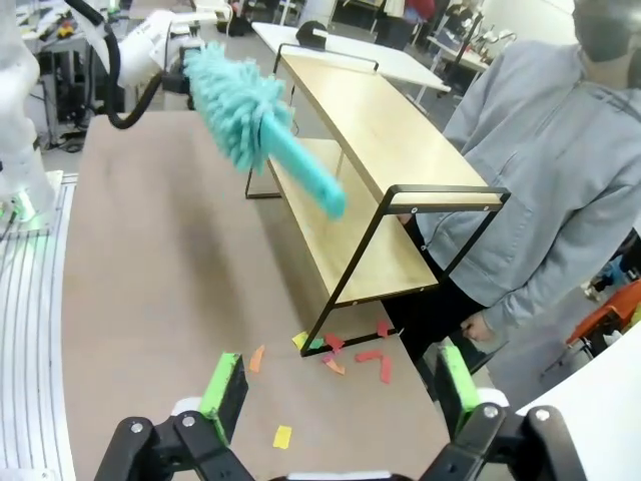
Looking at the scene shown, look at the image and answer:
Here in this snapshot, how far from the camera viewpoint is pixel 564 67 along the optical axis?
439mm

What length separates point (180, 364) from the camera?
52.1 cm

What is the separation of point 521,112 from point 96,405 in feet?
2.669

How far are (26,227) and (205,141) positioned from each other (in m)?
0.522

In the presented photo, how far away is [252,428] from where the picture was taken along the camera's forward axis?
480mm

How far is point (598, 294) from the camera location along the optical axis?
2.029 metres

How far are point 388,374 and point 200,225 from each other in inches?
17.73

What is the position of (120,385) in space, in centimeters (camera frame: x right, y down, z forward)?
(-28.6, 20.3, 47.8)

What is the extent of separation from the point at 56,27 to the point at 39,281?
5.673ft

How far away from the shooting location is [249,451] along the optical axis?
45.7cm

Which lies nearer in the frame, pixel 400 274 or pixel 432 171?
pixel 432 171

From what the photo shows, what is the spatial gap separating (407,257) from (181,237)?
0.422 metres

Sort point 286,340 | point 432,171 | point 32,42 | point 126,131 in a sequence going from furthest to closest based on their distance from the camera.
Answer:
point 32,42
point 126,131
point 286,340
point 432,171

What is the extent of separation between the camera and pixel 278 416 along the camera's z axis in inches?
19.61

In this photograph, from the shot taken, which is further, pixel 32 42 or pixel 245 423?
pixel 32 42

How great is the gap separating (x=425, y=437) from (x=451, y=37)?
13.319 ft

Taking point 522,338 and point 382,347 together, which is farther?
point 522,338

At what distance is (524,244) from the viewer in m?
0.558

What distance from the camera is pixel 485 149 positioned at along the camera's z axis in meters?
0.581

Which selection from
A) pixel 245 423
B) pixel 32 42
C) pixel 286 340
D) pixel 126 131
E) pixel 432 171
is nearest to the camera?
pixel 432 171

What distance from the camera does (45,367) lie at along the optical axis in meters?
0.545

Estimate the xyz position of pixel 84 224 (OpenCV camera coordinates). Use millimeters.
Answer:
(-459, -53, 649)

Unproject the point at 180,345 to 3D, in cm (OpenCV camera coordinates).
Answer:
(-20.4, 14.9, 54.2)
